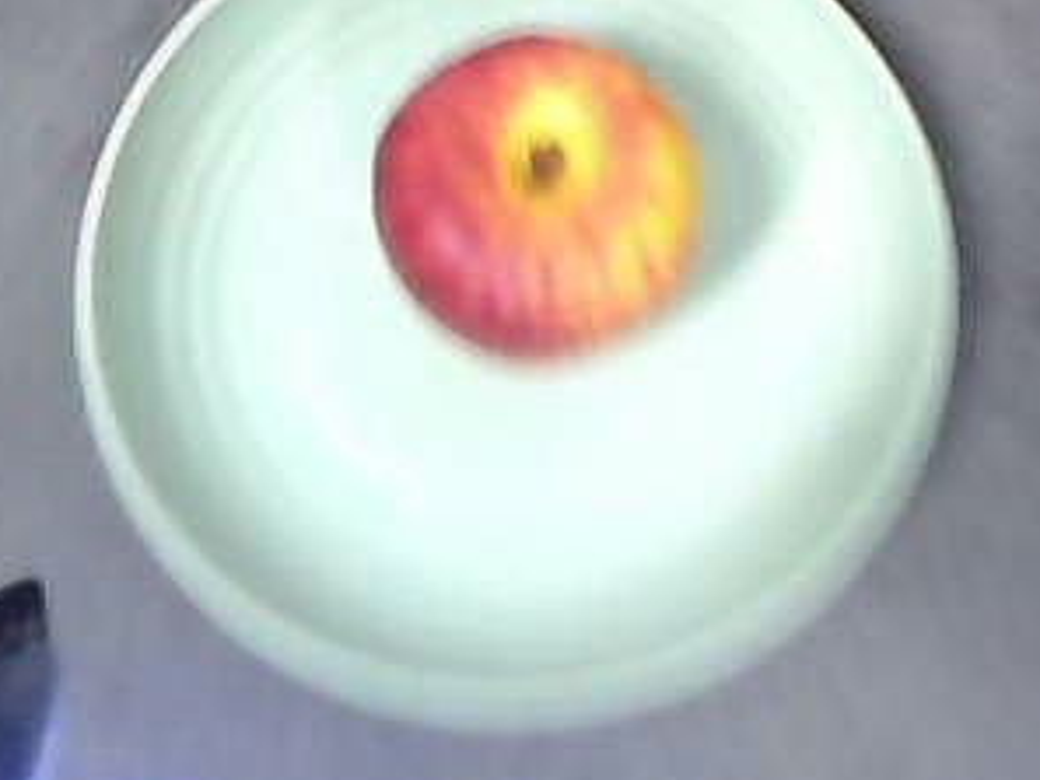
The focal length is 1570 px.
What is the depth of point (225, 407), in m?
0.372
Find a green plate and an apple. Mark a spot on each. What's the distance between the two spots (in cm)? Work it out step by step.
Green plate: at (463, 536), depth ≈ 37.4 cm
Apple: at (534, 169), depth ≈ 31.6 cm
Offset across the image ≈ 8.4 cm
Depth offset = 37.4 - 31.6 = 5.8 cm
Straight-line distance = √(offset across the image² + depth offset²) = √(8.4² + 5.8²) = 10.2 cm
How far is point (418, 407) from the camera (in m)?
0.378
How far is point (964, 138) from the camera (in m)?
0.392
